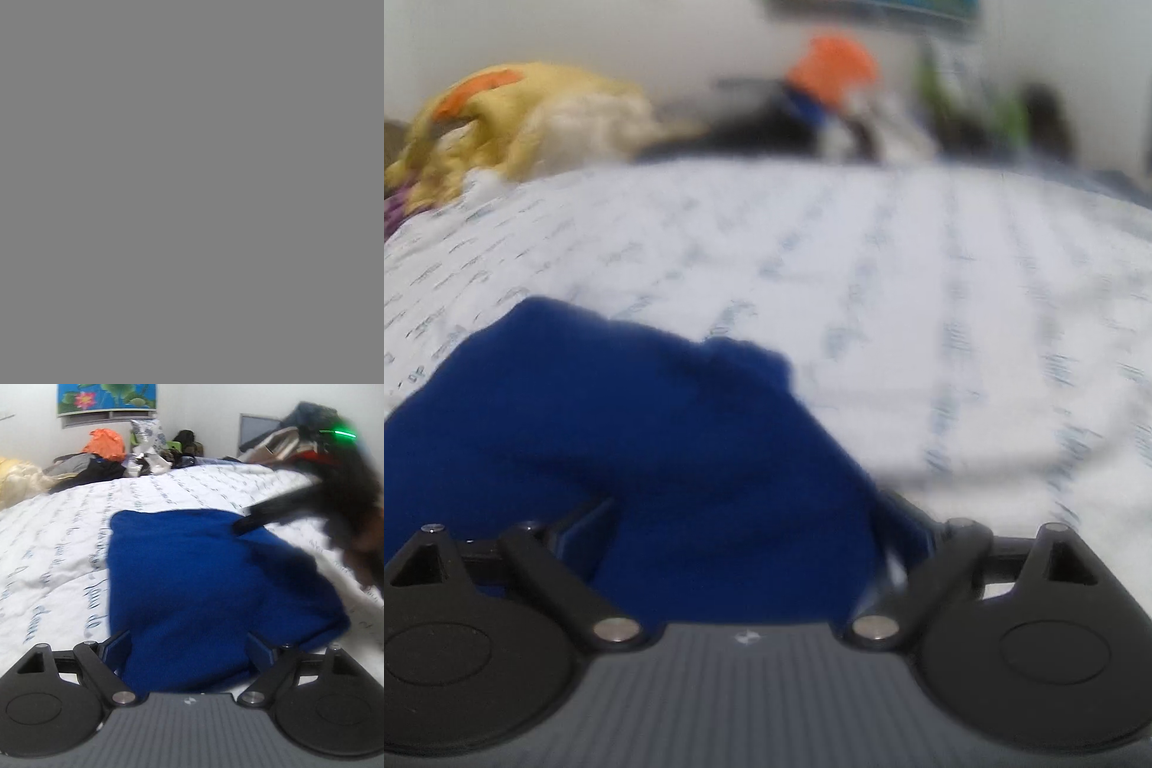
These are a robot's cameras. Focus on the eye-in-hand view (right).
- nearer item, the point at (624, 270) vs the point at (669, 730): The point at (669, 730)
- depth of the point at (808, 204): 0.443 m
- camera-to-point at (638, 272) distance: 0.335 m
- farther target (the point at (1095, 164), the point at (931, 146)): The point at (1095, 164)
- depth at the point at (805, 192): 0.473 m
